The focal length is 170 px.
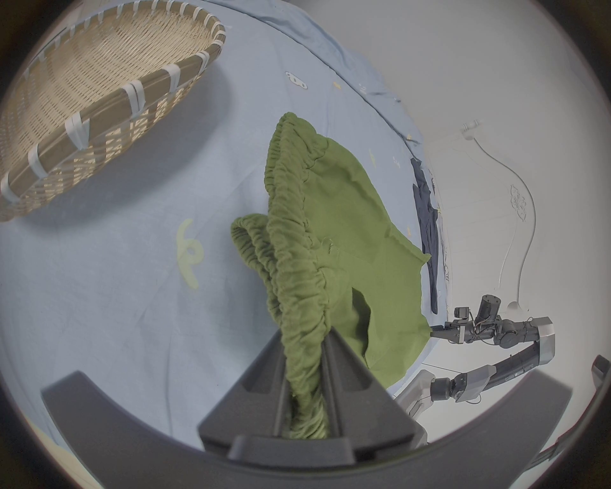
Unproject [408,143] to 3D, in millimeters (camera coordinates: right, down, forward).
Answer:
(525, -510, 667)

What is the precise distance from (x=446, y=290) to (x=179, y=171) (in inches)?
47.59

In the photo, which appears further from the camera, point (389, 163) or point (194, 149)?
point (389, 163)

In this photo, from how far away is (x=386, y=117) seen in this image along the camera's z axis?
0.523 meters

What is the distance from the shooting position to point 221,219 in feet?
0.431

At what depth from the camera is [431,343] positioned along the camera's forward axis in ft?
1.661

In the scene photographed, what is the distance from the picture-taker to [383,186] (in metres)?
0.358

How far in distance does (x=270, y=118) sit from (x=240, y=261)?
0.183 metres

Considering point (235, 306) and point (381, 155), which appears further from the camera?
point (381, 155)

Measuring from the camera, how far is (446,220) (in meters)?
0.876

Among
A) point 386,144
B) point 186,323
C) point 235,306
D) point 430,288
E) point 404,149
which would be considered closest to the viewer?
point 186,323

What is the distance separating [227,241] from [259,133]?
0.432ft

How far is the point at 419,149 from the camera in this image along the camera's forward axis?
0.703 meters

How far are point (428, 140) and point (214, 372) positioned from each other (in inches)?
68.05

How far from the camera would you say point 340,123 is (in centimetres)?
28.9

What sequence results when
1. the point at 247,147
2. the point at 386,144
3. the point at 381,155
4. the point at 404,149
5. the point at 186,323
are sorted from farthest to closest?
1. the point at 404,149
2. the point at 386,144
3. the point at 381,155
4. the point at 247,147
5. the point at 186,323

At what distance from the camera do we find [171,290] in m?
0.099

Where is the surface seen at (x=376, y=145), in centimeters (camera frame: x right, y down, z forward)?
(20.0, -27.4, 39.4)

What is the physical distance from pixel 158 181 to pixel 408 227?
1.758 ft

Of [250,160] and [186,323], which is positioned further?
[250,160]

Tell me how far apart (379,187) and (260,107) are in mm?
285

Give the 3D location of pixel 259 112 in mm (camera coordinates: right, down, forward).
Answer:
(-58, -167, 170)

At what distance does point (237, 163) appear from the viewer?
5.74 inches
